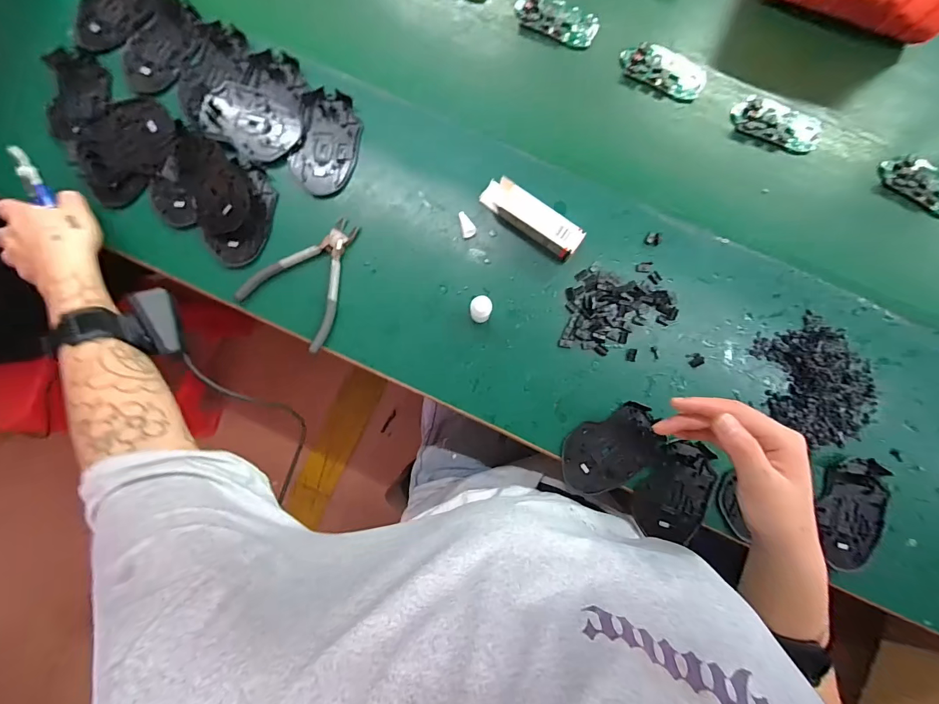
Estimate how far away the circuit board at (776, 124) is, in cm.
45.7
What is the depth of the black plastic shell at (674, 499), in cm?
42.7
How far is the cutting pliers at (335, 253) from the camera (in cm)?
44.4
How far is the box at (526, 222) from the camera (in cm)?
43.5
